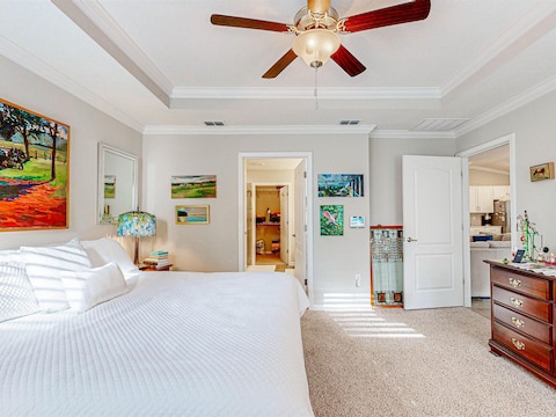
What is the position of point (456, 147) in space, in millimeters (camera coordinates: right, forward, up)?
(2560, 4048, 868)

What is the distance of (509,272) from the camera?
2350 millimetres

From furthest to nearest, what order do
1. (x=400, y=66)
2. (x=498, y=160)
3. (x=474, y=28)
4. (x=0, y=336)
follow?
1. (x=498, y=160)
2. (x=400, y=66)
3. (x=474, y=28)
4. (x=0, y=336)

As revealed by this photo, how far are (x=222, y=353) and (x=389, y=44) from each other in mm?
2484

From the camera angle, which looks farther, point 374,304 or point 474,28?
point 374,304

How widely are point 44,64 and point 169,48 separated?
3.02ft

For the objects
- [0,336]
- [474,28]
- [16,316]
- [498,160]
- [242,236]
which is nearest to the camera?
[0,336]

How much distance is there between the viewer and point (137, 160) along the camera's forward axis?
375 centimetres

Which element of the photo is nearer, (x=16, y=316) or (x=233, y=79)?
(x=16, y=316)

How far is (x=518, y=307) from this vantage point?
7.41 feet

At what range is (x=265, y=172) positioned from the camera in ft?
22.9

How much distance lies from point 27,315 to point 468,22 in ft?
10.9

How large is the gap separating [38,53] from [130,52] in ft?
1.96

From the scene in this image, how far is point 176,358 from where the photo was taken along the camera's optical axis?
105 centimetres

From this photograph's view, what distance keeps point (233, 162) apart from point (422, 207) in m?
2.59

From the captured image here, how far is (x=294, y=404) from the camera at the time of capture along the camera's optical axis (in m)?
0.86

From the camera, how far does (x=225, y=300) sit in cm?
177

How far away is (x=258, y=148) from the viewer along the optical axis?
3.90m

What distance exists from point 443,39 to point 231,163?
2657mm

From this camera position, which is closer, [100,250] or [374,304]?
[100,250]

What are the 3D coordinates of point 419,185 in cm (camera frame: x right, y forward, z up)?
(190, 381, 30)

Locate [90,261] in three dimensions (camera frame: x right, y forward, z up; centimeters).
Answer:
(-138, 219, -39)

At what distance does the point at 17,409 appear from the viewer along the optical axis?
87 cm
